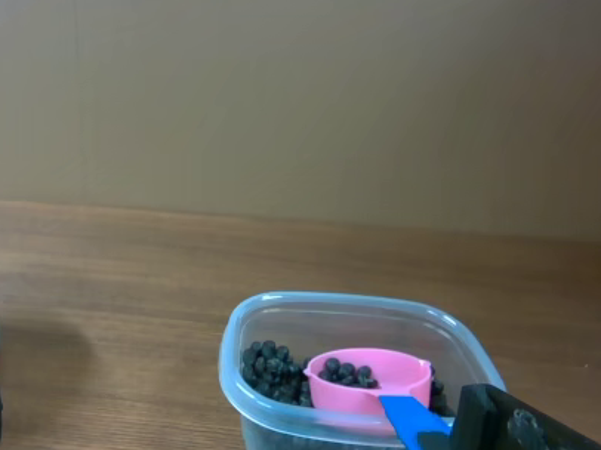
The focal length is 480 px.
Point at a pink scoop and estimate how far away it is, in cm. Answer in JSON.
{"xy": [398, 370], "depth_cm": 31.8}
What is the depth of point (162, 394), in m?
0.35
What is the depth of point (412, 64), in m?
0.55
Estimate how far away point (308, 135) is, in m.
0.59
